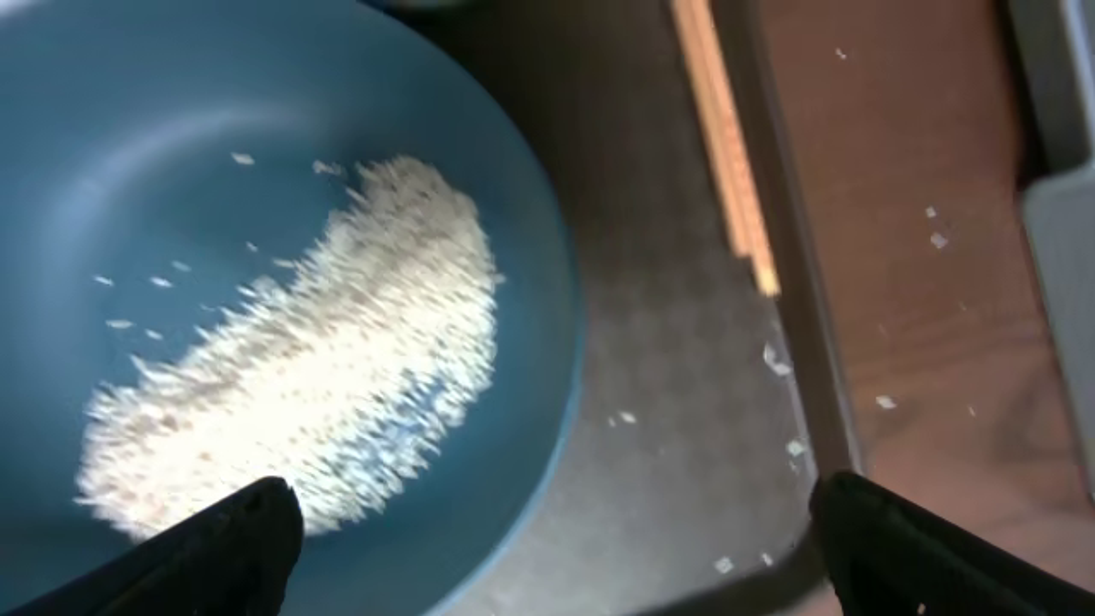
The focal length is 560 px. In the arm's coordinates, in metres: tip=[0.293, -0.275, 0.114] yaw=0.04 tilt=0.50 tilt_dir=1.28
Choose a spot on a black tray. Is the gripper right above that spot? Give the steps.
Black tray: pixel (678, 493)
Where the gripper would land: (498, 406)
Error right in the image ≈ 0.074 m
Error up in the image ≈ -0.039 m
Image right, in the arm's axes = (cos(yaw), sin(yaw)) = (cos(0.04), sin(0.04)) = (0.999, 0.040)
Image up, in the arm's axes = (-sin(yaw), cos(yaw)) = (-0.040, 0.999)
Move = error right * image right + error up * image up = 0.074 * (0.999, 0.040) + (-0.039) * (-0.040, 0.999) = (0.075, -0.036) m
Goal = tip + move = (0.293, -0.275) + (0.075, -0.036) = (0.368, -0.311) m
Distance to move = sqrt(0.075^2 + (-0.036)^2) = 0.083 m
Lined up (within 0.02 m)? 0.083 >= 0.02, so no
